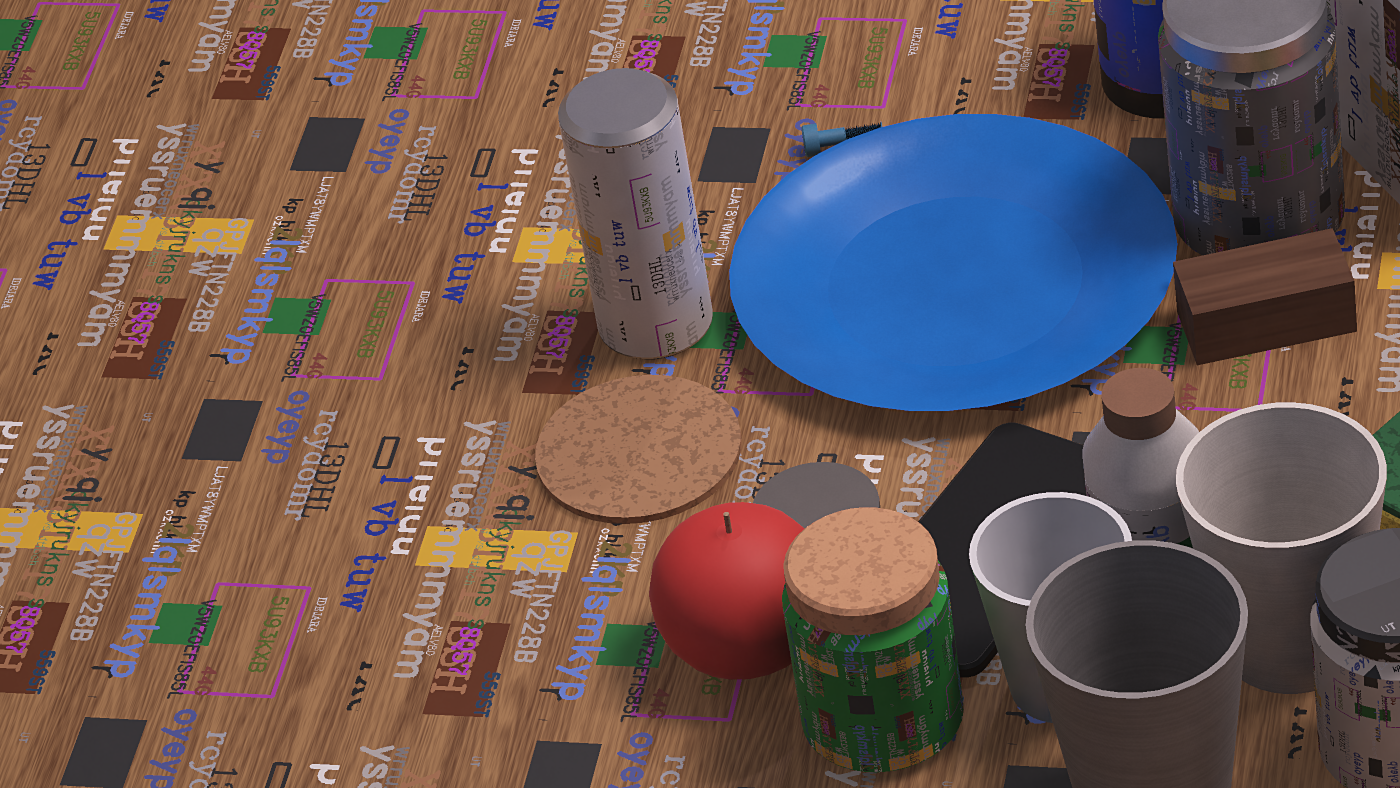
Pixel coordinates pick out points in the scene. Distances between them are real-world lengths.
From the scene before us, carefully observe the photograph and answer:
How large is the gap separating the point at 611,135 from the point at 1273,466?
0.331 metres

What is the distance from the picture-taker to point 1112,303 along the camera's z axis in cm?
230.1

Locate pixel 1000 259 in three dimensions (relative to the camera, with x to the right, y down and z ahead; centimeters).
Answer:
(13.7, -6.1, 234.4)

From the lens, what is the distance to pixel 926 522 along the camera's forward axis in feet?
7.275

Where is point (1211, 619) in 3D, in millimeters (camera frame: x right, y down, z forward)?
(205, 90, 2053)

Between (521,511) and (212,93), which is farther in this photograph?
(212,93)

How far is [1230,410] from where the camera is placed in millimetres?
2257

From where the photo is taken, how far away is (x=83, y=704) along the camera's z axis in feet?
7.259

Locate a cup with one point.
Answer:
(1280, 519)

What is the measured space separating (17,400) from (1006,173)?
0.469m

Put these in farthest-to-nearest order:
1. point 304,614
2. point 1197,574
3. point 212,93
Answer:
point 212,93, point 304,614, point 1197,574

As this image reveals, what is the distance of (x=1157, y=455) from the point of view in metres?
2.116

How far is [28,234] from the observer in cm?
245.3

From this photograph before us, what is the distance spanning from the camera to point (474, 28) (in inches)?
99.47

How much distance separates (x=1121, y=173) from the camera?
2.359 meters

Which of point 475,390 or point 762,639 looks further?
point 475,390

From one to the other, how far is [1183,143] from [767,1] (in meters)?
0.301

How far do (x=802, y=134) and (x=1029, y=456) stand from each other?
0.812ft
